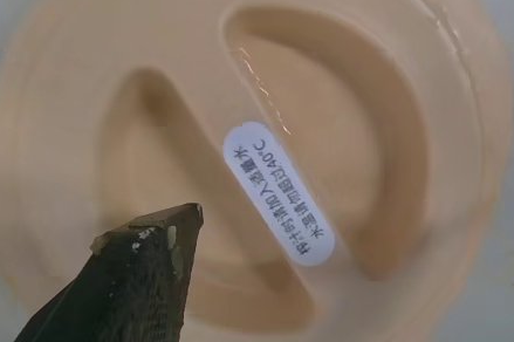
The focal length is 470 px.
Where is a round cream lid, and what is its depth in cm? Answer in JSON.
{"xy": [266, 65], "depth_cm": 11.1}
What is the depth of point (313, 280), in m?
0.116
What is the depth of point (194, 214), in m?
0.098
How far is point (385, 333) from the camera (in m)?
0.124
